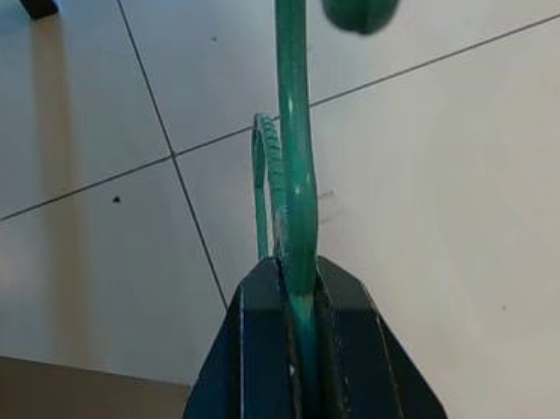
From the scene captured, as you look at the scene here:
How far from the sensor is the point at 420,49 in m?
0.830

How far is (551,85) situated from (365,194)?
0.289 metres

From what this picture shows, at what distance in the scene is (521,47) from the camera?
2.702 feet

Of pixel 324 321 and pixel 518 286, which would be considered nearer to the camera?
pixel 324 321

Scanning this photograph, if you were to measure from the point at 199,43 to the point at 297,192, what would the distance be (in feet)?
2.574

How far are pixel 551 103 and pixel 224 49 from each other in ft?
1.405

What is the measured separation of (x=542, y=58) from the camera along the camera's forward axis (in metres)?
0.818

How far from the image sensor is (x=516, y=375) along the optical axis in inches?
26.09

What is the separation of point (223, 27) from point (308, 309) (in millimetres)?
800

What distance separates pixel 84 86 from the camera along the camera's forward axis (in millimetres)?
825

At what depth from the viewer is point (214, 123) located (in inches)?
31.31

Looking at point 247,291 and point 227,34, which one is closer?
point 247,291

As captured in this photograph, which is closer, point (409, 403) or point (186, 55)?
point (409, 403)

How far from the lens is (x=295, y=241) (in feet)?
0.292

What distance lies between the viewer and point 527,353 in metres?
0.673

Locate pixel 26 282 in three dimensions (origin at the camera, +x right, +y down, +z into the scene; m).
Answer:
(-0.325, 0.094, 0.768)

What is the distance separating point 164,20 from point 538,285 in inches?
23.06

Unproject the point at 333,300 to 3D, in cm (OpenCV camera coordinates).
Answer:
(0.7, 1.2, 8.5)

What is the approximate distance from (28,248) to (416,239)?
48.8 cm

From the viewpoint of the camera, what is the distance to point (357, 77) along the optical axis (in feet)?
2.660

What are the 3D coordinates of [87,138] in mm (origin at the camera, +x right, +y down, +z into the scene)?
(-259, -94, 807)
